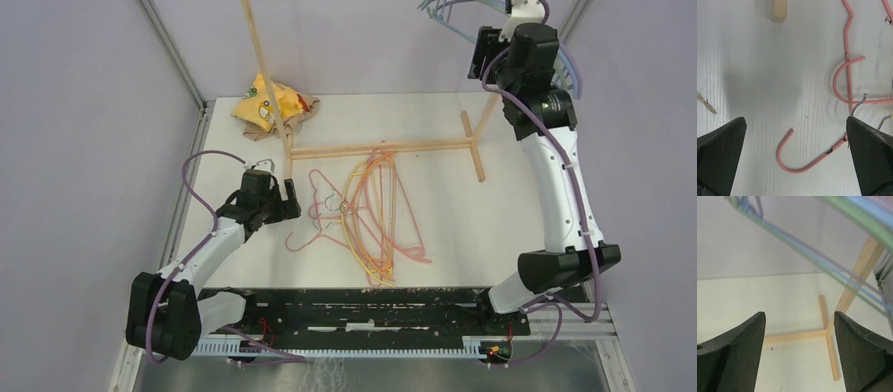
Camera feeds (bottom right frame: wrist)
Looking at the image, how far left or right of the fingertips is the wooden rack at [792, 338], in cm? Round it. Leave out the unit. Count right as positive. -3
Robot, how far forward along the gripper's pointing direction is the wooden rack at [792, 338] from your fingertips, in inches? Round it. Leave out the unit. 7
